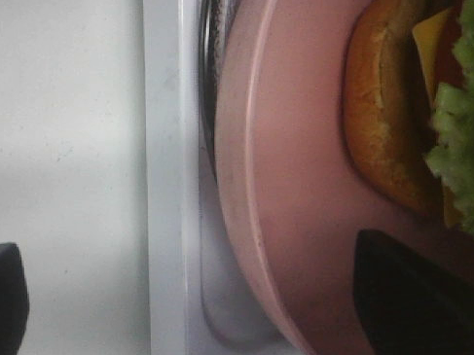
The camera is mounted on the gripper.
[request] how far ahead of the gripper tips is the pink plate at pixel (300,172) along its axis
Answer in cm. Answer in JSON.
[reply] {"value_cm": 8.2}
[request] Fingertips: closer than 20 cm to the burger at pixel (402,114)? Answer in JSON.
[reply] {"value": true}
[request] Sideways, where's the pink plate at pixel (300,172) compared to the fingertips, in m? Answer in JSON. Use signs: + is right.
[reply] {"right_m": 0.050}
